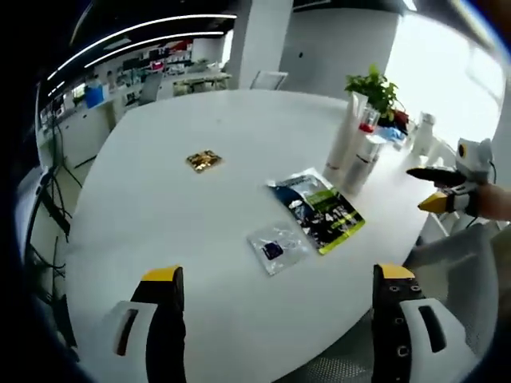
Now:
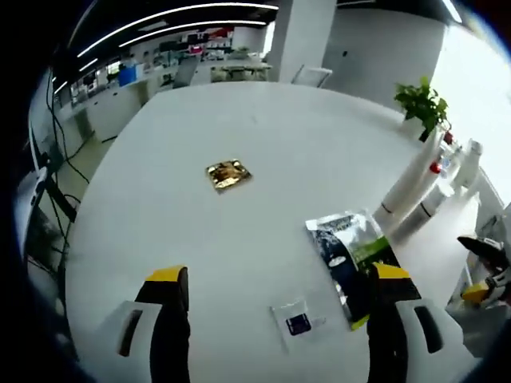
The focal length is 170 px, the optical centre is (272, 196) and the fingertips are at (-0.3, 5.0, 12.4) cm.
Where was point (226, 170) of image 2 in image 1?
[202, 157]
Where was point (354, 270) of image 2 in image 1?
[311, 209]
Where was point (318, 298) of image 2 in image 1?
[285, 229]
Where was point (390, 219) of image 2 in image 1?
[337, 174]
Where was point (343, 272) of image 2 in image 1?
[302, 211]
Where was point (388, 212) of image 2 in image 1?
[333, 169]
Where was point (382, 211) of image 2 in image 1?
[329, 169]
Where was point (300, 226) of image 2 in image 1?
[263, 185]
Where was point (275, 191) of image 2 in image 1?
[241, 167]
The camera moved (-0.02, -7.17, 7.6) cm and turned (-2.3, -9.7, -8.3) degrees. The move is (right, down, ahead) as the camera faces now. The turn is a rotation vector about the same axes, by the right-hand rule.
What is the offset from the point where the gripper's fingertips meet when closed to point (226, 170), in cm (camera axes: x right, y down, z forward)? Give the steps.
Match in image 1: (202, 157)
Lens distortion: too large to triangulate
Estimated depth ≈ 27.8 cm
Right of the camera ≈ -7.8 cm
Down from the camera ≈ -4.4 cm
From the fingertips = (right, down, depth) - fingertips = (-7.8, -4.4, 27.8) - (-0.3, 5.0, 12.4) = (-7.5, -9.4, 15.4) cm
Between the fingers? no
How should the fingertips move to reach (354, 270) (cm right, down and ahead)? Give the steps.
Match in image 1: (311, 209)
Lens distortion: too large to triangulate
Estimated depth ≈ 18.5 cm
Right of the camera ≈ 10.6 cm
Down from the camera ≈ 9.5 cm
From the fingertips = (right, down, depth) - fingertips = (10.6, 9.5, 18.5) - (-0.3, 5.0, 12.4) = (10.9, 4.5, 6.1) cm
Between the fingers? no
